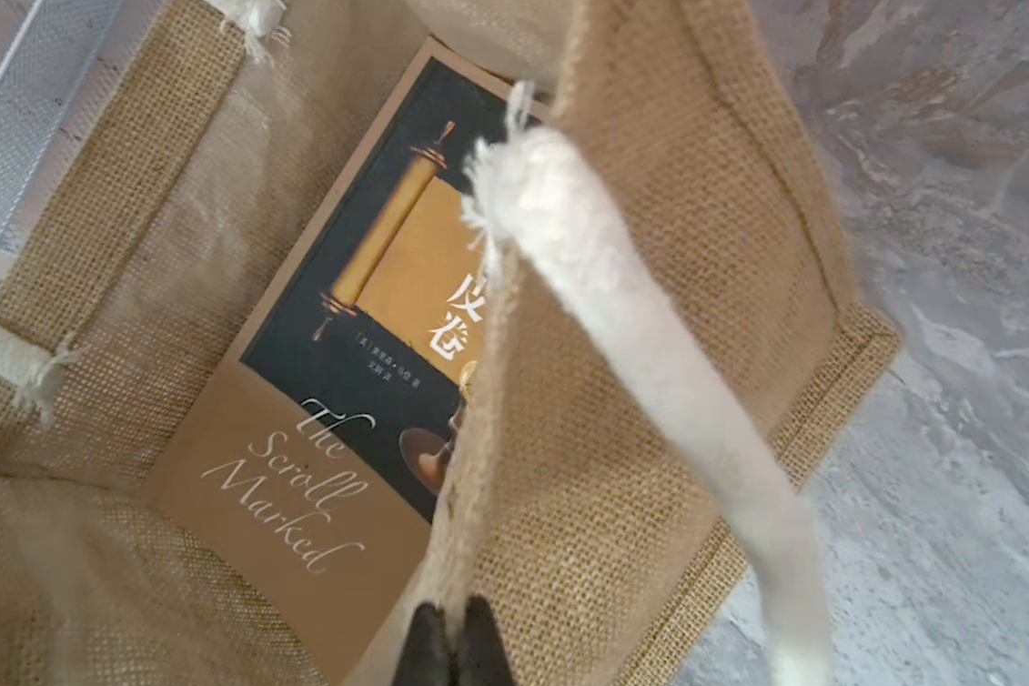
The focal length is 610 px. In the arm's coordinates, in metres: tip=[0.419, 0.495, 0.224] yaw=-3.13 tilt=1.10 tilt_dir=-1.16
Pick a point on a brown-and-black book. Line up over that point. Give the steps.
Brown-and-black book: pixel (316, 470)
Going straight down, the gripper lands at: (776, 647)
Offset right in the image ≈ -0.122 m
Offset up in the image ≈ 0.053 m
Image right, in the arm's axes = (cos(yaw), sin(yaw)) = (cos(-3.13), sin(-3.13)) = (-1.000, -0.012)
Image up, in the arm's axes = (-sin(yaw), cos(yaw)) = (0.012, -1.000)
Move = offset right × image right + offset up × image up = -0.122 × (-1.000, -0.012) + 0.053 × (0.012, -1.000) = (0.123, -0.052) m
New position = tip + move = (0.419, 0.495) + (0.123, -0.052) = (0.542, 0.443) m
Length of the move = √(0.123² + (-0.052)²) = 0.134 m
Already lined up (within 0.02 m)? 0.134 ≥ 0.02, so no
